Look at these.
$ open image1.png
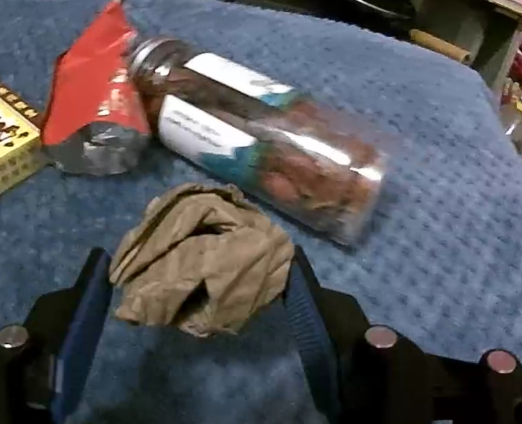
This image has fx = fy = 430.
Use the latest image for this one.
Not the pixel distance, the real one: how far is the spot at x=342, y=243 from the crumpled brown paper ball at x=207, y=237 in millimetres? The crumpled brown paper ball at x=207, y=237 lies at a distance from the spot at x=342, y=243 of about 111 mm.
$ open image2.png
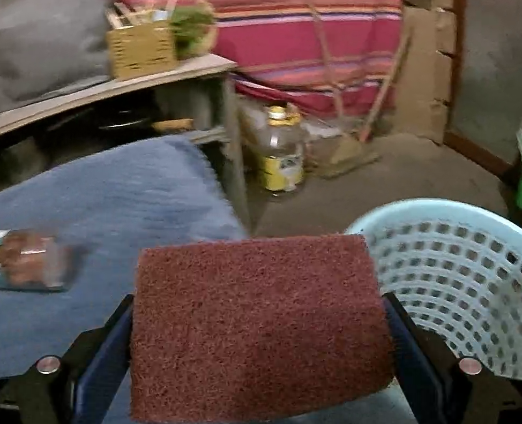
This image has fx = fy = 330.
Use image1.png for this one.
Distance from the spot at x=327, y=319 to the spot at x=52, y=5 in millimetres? A straight line from the spot at x=52, y=5 to the spot at x=327, y=319 would be 351 mm long.
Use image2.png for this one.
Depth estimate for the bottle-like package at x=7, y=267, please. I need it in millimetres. The depth of the bottle-like package at x=7, y=267 is 232 mm.
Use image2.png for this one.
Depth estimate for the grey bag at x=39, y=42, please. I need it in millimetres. From the lens, the grey bag at x=39, y=42 is about 602 mm away.
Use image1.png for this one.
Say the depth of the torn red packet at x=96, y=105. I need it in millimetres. From the lens, the torn red packet at x=96, y=105 is about 176 mm away.
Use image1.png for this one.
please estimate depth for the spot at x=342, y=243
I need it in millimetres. From the lens, the spot at x=342, y=243 is about 205 mm away.
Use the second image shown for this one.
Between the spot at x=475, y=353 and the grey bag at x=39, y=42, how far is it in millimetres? Between the grey bag at x=39, y=42 and the spot at x=475, y=353, the distance is 1049 mm.
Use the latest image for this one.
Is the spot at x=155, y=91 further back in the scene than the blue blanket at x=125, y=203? yes
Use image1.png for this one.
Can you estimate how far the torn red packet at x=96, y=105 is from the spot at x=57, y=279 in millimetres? A straight line from the spot at x=57, y=279 to the torn red packet at x=96, y=105 would be 80 mm long.
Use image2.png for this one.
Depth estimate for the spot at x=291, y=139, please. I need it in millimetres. The spot at x=291, y=139 sits 1150 mm from the camera.
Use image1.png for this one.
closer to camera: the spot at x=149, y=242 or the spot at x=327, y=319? Comparing the spot at x=149, y=242 and the spot at x=327, y=319, the smaller distance from the camera belongs to the spot at x=327, y=319.
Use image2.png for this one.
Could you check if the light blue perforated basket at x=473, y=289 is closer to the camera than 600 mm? yes
